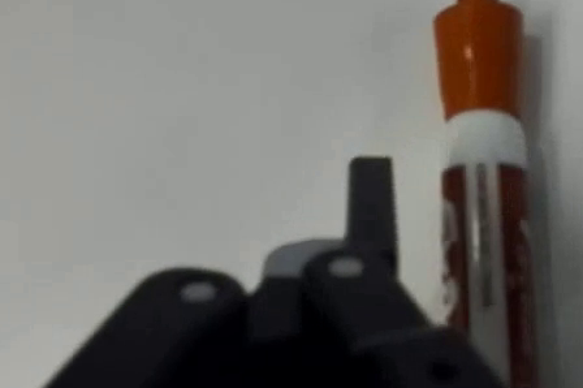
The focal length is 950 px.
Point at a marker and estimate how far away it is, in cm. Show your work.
Position in the image: (479, 25)
Edges: (443, 207), (528, 203)
Apparent size = √((528 − 443)² + (207 − 203)²) = 85 px
Real size ≈ 1.6 cm
Depth = focal length × real size / apparent size = 950 × 1.6 / 85 = 17.9 cm
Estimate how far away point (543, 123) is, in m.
0.198
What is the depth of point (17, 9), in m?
0.243
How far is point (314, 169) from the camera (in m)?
0.207
